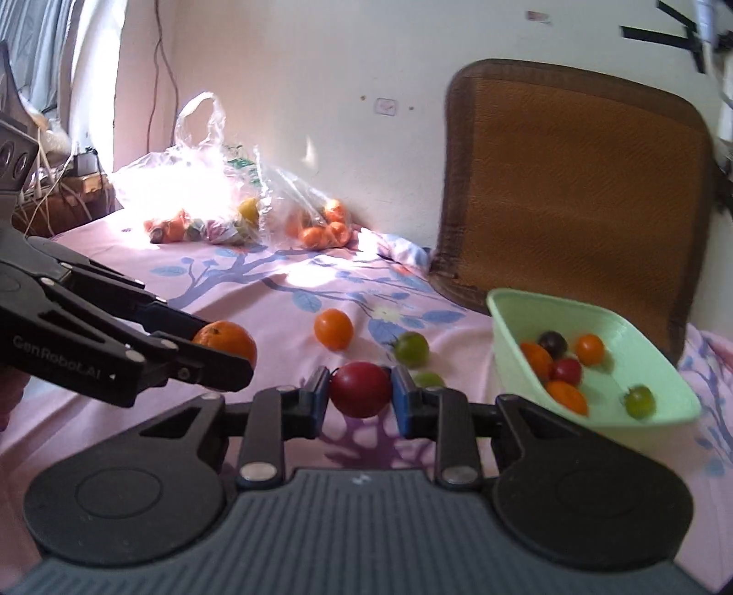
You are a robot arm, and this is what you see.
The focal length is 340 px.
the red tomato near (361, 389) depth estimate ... 128 mm
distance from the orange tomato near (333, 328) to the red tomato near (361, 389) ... 130 mm
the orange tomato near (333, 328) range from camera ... 256 mm
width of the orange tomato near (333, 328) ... 33 mm
